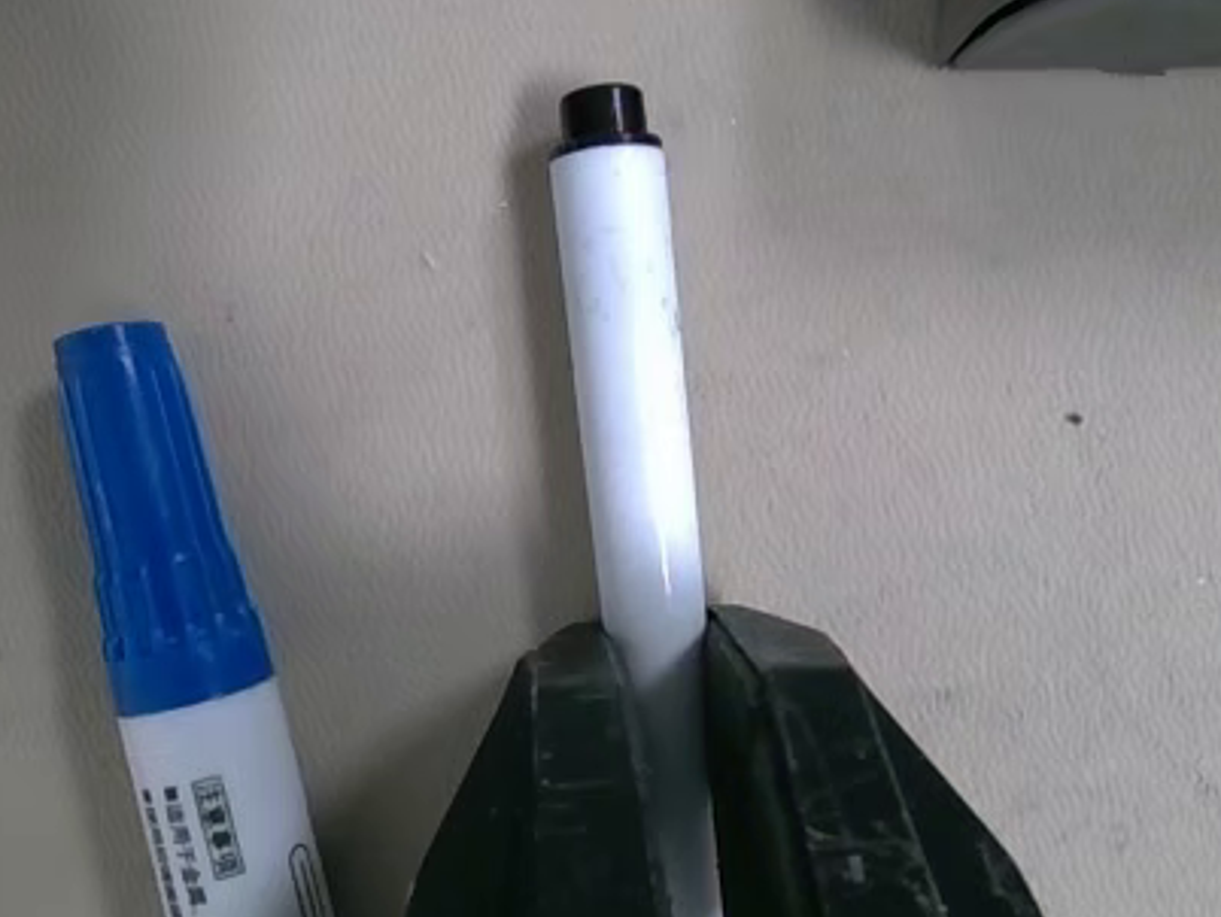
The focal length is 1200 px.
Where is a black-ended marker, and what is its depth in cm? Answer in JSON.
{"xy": [630, 368], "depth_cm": 10.0}
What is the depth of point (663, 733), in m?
0.09
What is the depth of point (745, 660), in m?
0.09
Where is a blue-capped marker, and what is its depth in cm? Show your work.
Location: (189, 702)
Edges: (129, 763), (288, 724)
Size in the image = sqrt((288 - 129)^2 + (763 - 724)^2) = 164 px
Real size ≈ 1.3 cm
Distance from the camera = focal length * real size / size in the image = 1200 * 1.3 / 164 = 9.5 cm
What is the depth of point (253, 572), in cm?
10.9
